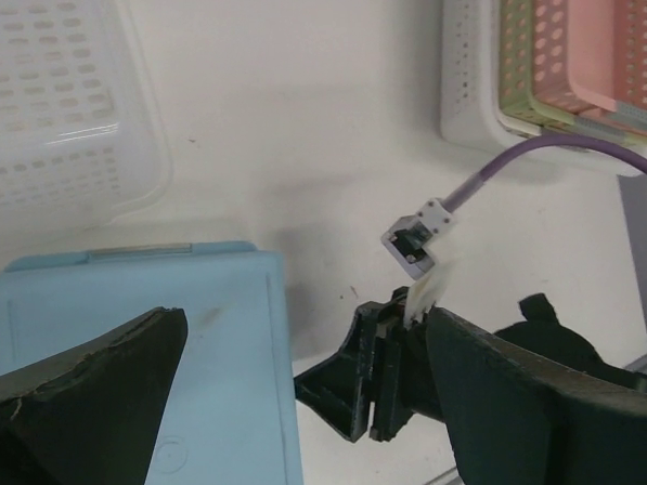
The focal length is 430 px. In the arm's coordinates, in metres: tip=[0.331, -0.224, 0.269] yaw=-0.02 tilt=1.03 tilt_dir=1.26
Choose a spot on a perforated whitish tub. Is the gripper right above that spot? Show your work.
Perforated whitish tub: at (60, 148)
Spot straight below the gripper: (204, 307)
Error right in the picture: about -0.093 m
Error up in the picture: about 0.096 m
Picture right, in the arm's axes = (cos(yaw), sin(yaw)) = (cos(-0.02), sin(-0.02)) = (1.000, -0.020)
Picture up, in the arm's axes = (-sin(yaw), cos(yaw)) = (0.020, 1.000)
Move = error right * picture right + error up * picture up = -0.093 * (1.000, -0.020) + 0.096 * (0.020, 1.000) = (-0.091, 0.098) m
New position = tip + move = (0.331, -0.224) + (-0.091, 0.098) = (0.240, -0.126) m
Length of the move = sqrt((-0.091)^2 + 0.098^2) = 0.134 m
Lined up (within 0.02 m)? 0.134 >= 0.02, so no
